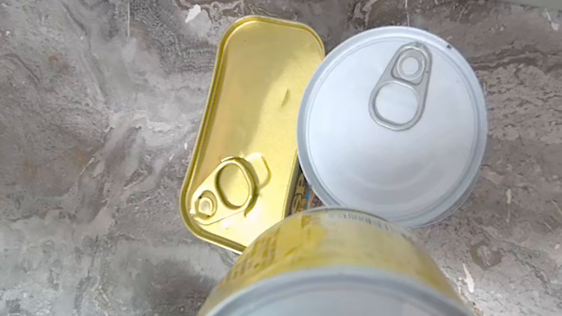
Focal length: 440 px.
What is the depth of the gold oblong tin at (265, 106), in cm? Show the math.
Real size ≈ 10.1 cm
Edge pixels: (229, 248), (288, 21)
Size in pixels = sqrt((288 - 229)^2 + (248 - 21)^2) = 235 px
Distance = focal length * real size / size in pixels = 440 * 10.1 / 235 = 18.9 cm
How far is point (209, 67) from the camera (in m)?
0.27
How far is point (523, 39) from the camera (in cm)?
21.9
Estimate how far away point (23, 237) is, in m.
0.30
